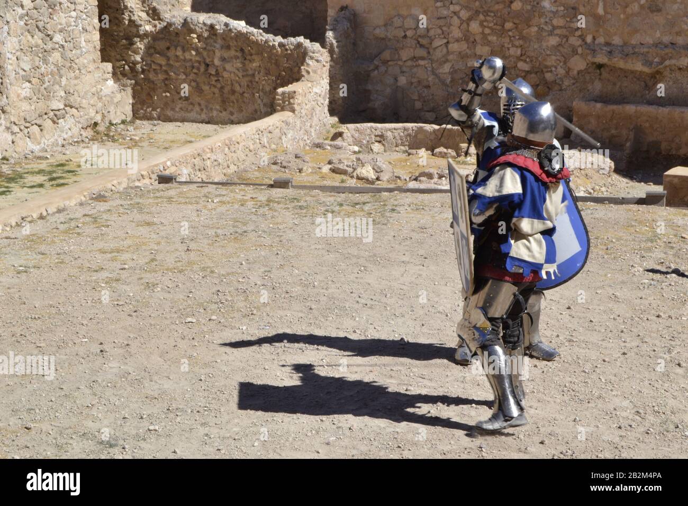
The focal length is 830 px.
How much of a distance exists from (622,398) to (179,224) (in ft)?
15.4

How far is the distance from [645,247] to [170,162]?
18.1 ft

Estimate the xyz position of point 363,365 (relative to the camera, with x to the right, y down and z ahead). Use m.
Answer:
(0.12, 0.66, 4.87)

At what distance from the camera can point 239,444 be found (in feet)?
12.8

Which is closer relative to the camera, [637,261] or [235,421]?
[235,421]

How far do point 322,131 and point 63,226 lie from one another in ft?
25.5

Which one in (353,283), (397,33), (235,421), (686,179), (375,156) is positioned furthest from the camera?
(397,33)

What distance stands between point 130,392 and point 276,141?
8.35 metres

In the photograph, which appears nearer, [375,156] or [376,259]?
[376,259]

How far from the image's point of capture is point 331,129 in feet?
50.2

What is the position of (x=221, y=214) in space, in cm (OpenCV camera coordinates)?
(-122, -38, 826)

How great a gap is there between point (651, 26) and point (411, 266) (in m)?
10.4

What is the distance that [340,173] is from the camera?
11453 millimetres

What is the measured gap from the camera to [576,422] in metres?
4.17

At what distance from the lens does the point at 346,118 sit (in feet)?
53.7

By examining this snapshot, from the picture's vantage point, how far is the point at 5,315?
5.54m

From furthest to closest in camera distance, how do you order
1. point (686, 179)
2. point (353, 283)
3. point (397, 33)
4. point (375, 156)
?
point (397, 33)
point (375, 156)
point (686, 179)
point (353, 283)

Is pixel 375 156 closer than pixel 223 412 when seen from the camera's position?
No

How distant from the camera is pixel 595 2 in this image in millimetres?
15117

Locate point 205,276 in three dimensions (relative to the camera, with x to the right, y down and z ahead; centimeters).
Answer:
(-107, 18, 638)

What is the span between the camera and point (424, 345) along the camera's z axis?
17.0 ft

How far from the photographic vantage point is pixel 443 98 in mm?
16516

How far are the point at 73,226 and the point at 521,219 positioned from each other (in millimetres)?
5057
